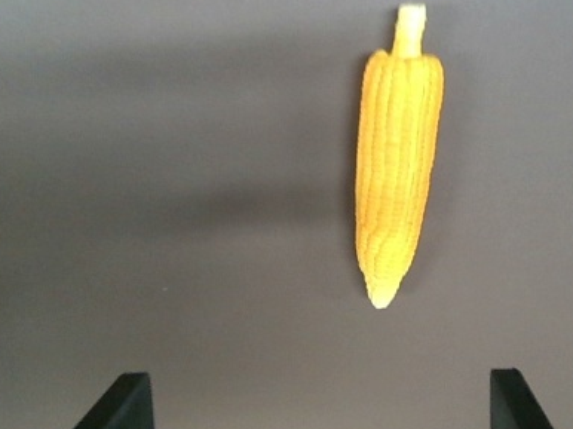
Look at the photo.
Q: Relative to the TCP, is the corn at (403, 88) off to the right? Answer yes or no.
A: Yes
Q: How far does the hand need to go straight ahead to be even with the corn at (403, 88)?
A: 7 inches
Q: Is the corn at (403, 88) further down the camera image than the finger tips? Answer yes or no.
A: No
